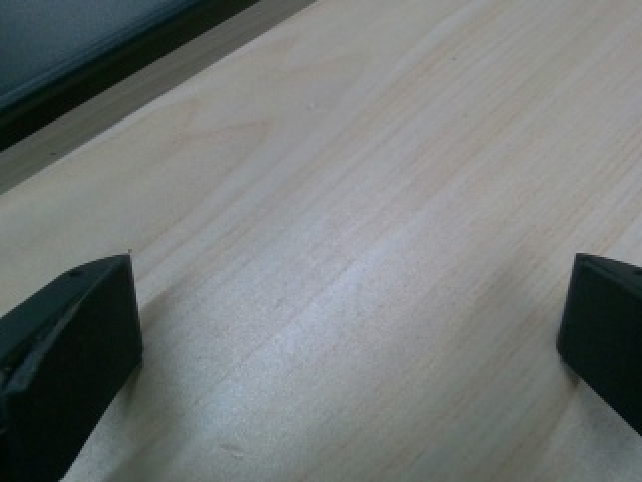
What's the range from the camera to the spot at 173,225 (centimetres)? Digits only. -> 14.4
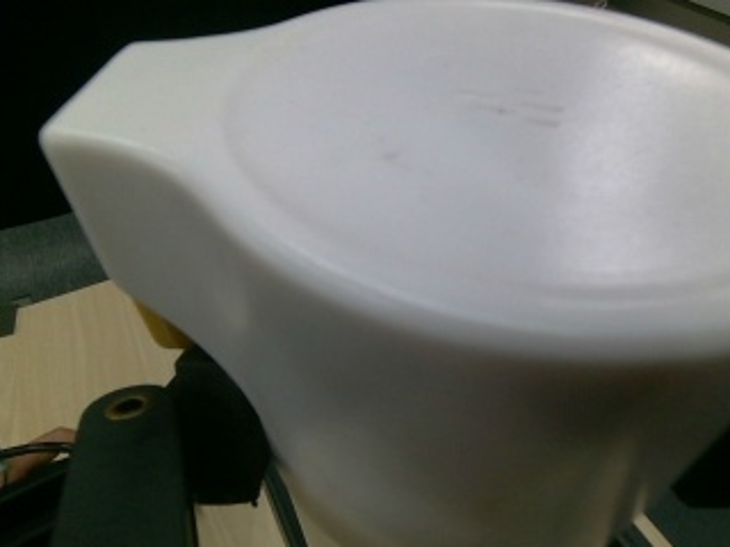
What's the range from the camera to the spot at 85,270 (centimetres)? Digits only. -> 145.4
